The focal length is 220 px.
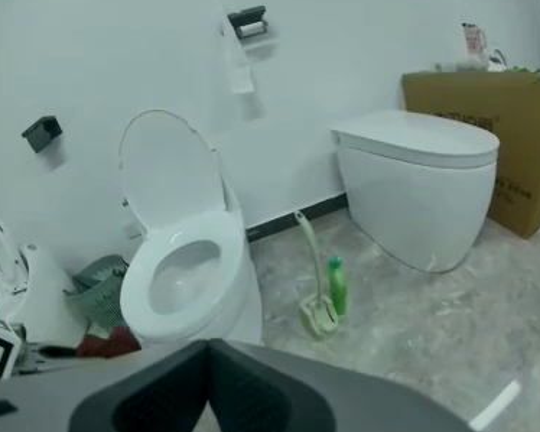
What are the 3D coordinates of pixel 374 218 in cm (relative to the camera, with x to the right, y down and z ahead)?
(48.2, 0.9, 101.0)

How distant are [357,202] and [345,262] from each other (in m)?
0.312

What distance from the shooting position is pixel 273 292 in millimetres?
938

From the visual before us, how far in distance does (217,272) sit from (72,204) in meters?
1.102

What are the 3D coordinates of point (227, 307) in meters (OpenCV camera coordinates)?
(-0.077, 0.177, 0.395)

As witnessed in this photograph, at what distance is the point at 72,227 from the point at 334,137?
1537 mm

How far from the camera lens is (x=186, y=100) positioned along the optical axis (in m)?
0.923

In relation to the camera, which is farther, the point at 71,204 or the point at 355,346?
the point at 71,204

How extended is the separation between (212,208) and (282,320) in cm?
50.0

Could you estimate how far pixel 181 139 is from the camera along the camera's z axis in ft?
2.270

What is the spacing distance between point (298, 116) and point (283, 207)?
0.499 meters

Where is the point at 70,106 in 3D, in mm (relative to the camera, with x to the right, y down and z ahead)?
(-950, -591, 731)

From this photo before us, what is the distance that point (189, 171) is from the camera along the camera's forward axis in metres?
0.719

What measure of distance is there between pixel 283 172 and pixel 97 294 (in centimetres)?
112.0

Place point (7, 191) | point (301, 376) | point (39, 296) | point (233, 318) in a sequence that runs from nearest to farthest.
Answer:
1. point (301, 376)
2. point (233, 318)
3. point (39, 296)
4. point (7, 191)

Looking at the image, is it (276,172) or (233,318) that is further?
(276,172)

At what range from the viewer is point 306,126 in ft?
3.737

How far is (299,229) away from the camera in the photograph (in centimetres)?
131.4

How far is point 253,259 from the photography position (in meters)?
1.174

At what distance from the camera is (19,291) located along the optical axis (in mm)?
611

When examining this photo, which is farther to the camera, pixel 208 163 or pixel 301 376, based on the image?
pixel 208 163

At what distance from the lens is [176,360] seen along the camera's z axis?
73 millimetres

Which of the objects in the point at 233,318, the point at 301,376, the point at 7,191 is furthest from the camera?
the point at 7,191
